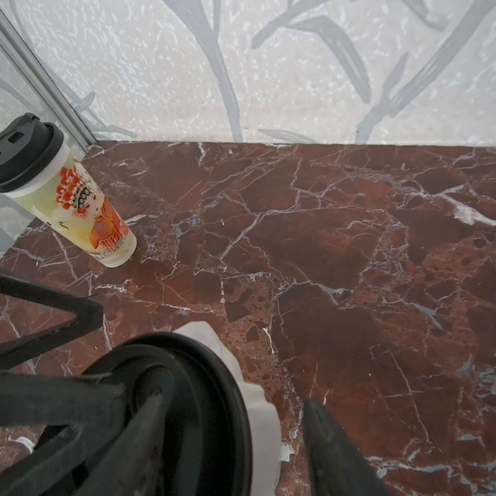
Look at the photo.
Should you shift left or right to be lined up with the black lid located at [24, 147]? Use a full sentence. -> Relative to the end effector, the black lid located at [24, 147] falls on the left.
What's the approach-axis offset to the black lid located at [24, 147] from the fingertips? Use a full sentence. -> For the fingertips to be even with the black lid located at [24, 147], the arm must advance 8.5in.
Vertically, in the tool's frame, how far is it from the tool tip's line to the black lid located at [24, 147]? Use a full sentence. -> Viewed through the wrist-mounted camera, the black lid located at [24, 147] is displaced vertically from the gripper's boresight by 2.0in up.
